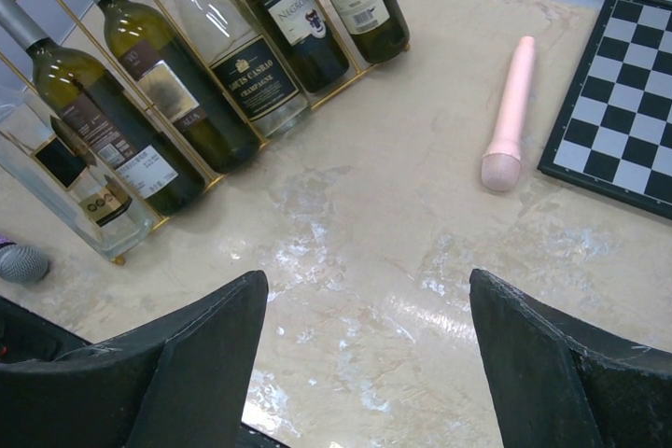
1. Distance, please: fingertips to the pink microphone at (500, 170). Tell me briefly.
37.5 centimeters.
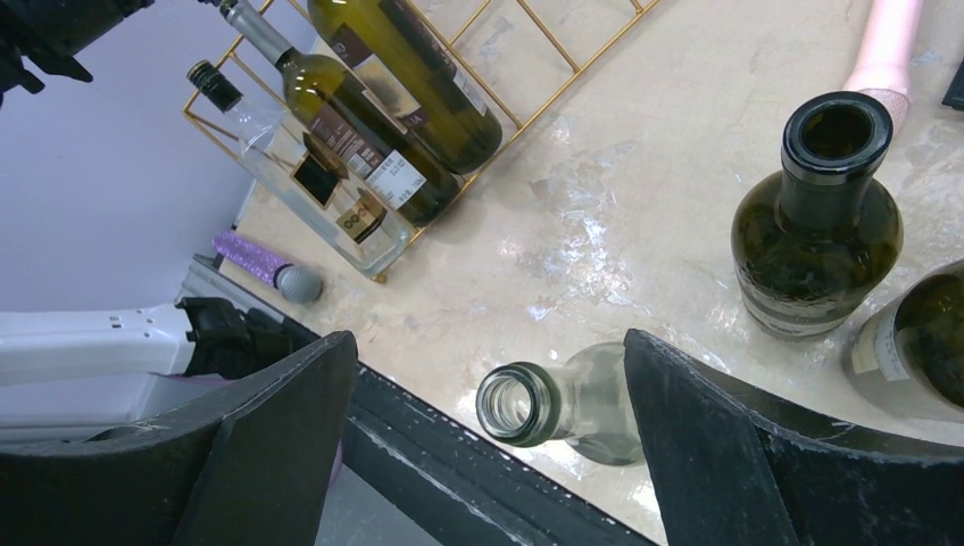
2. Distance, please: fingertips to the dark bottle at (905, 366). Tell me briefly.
20.9 centimeters.
